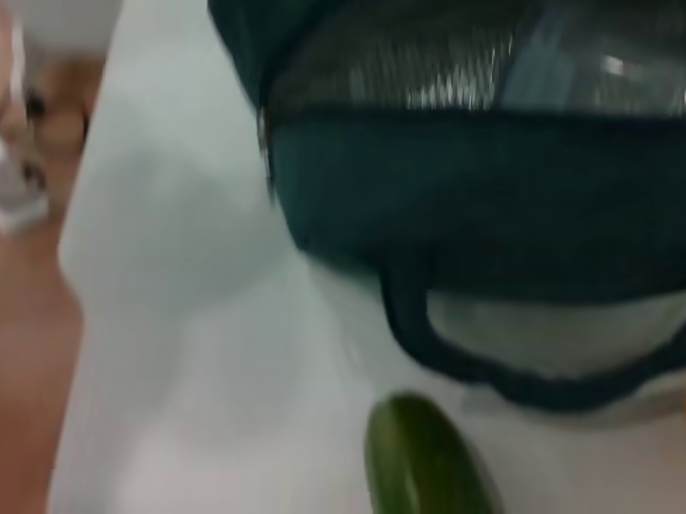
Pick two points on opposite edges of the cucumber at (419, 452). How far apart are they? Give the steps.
Actual size: about 3.9 cm
Endpoints: (364, 452), (470, 452)
Size in pixels = 470 - 364 = 106 px
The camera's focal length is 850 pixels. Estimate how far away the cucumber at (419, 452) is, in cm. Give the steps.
Depth = focal length * actual size / size in pixels = 850 * 3.9 / 106 = 31.3 cm
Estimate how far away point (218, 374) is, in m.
0.379
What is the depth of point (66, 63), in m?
2.140
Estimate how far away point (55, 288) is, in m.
1.659
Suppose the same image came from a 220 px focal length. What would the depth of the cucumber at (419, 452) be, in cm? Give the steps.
Depth = focal length * actual size / size in pixels = 220 * 3.9 / 106 = 8.1 cm
